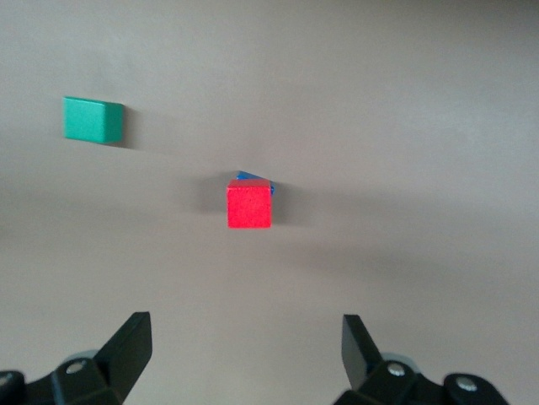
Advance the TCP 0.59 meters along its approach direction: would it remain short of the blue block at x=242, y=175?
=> Nope.
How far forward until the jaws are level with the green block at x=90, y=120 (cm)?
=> 24.2 centimeters.
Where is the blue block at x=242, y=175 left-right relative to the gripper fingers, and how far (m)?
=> Left by 0.027 meters.
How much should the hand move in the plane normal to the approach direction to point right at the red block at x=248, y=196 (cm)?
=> Left by 1.4 centimeters; up by 4.4 centimeters.
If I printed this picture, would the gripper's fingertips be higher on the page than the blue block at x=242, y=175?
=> Nope.
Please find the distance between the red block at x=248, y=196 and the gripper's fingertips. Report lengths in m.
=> 0.216 meters.
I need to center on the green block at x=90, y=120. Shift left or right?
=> Left.
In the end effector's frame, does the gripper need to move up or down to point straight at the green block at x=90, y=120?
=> Up.
